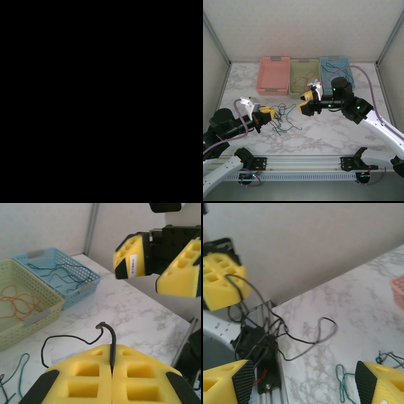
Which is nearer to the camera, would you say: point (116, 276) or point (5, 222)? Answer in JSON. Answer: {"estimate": "point (116, 276)"}
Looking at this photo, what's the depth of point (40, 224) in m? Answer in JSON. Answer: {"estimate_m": 0.707}
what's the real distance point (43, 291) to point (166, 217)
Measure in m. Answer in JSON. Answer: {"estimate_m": 0.462}
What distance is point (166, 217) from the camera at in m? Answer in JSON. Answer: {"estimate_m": 0.199}
